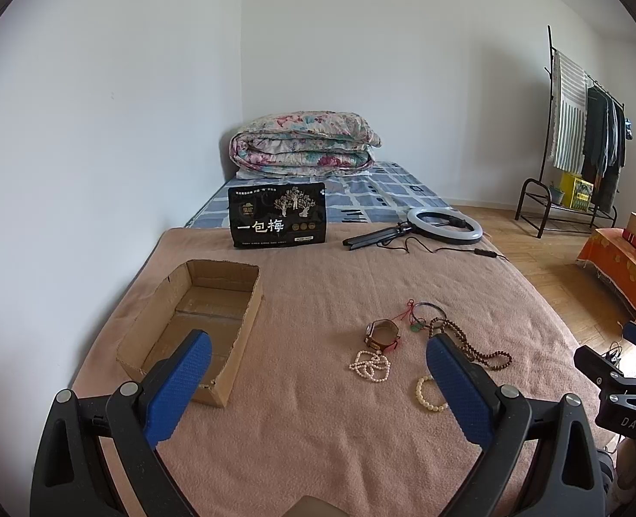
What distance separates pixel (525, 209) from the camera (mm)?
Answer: 1808 mm
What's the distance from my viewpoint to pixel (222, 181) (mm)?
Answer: 1224 mm
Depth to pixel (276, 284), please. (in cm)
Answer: 52.8 cm
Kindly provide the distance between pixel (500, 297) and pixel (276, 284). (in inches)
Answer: 19.0 in
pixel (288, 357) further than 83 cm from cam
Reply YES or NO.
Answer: NO
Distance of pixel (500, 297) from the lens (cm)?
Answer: 47.5 cm
